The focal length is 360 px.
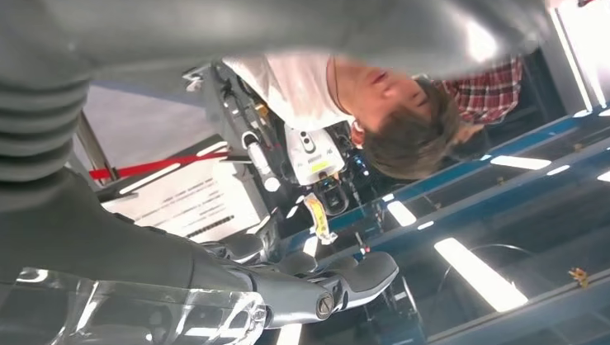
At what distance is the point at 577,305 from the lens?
6.292 feet

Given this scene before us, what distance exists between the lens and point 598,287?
6.225 ft

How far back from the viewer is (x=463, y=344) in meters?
2.00

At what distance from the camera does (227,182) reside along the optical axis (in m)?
5.01

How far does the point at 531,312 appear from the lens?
195.4 cm

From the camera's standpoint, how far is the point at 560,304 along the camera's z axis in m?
1.93

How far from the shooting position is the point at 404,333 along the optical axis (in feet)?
6.59
